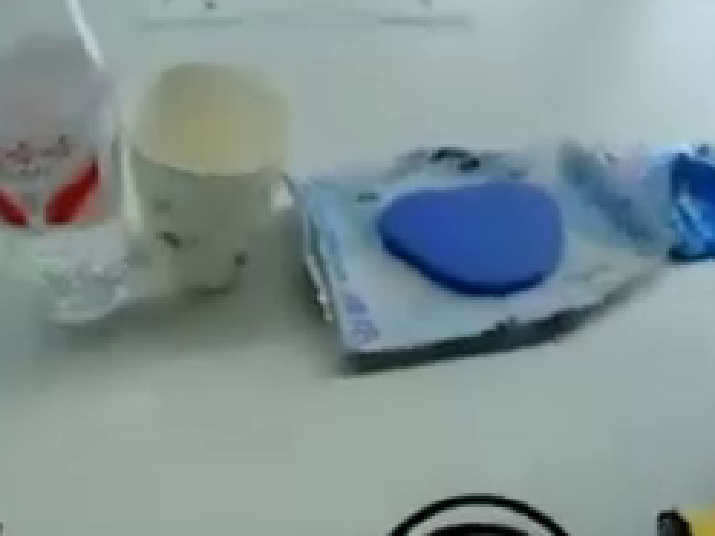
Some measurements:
Relative to the paper cup, the plastic bottle in camera depth is closer.
Compared with the blue disc, the plastic bottle is, in distance from the camera, closer.
To reach the paper cup, the blue disc would have to move horizontally in the image, toward the left.
Vertical direction of the blue disc from the paper cup in the frame: down
If the robot picked up the blue disc, it would carry it to the plastic bottle by moving it to the left in the frame.
Considering only the image's vertical axis, the way the blue disc lies from the plastic bottle is down.
